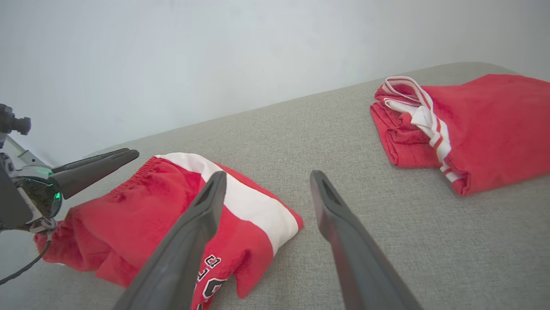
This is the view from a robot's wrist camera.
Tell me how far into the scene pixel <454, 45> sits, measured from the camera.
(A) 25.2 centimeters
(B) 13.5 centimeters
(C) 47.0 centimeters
(C) 47.0 centimeters
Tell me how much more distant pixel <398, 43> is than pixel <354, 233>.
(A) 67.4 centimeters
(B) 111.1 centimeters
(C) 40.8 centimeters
(C) 40.8 centimeters
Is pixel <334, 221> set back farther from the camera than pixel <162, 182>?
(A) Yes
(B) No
(B) No
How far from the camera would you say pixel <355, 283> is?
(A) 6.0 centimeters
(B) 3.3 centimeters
(A) 6.0 centimeters
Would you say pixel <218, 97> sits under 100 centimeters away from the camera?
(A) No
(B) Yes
(B) Yes
